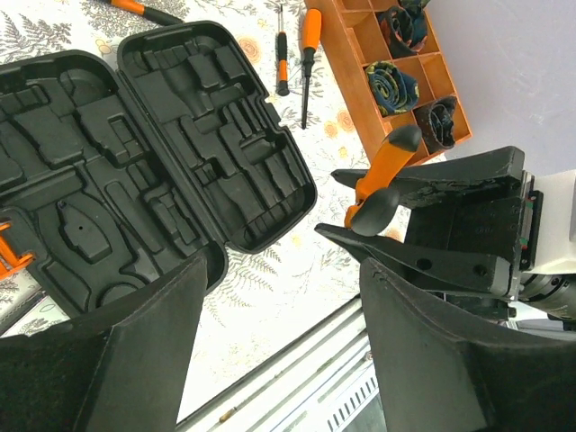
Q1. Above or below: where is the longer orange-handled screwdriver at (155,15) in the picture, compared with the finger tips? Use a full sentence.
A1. The longer orange-handled screwdriver at (155,15) appears above the finger tips in the picture.

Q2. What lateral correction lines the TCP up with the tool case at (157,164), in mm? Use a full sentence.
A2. I need to move sideways to line up with the tool case at (157,164), and the move is 127mm left.

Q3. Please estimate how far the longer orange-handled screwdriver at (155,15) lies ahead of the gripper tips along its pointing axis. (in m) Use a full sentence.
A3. Along the tool axis, the longer orange-handled screwdriver at (155,15) sits beyond the tool tip by 0.337m.

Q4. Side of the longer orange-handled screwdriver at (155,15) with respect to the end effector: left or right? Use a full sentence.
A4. To reach the longer orange-handled screwdriver at (155,15), the hand has to go left.

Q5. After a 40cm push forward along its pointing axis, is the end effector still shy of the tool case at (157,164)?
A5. no

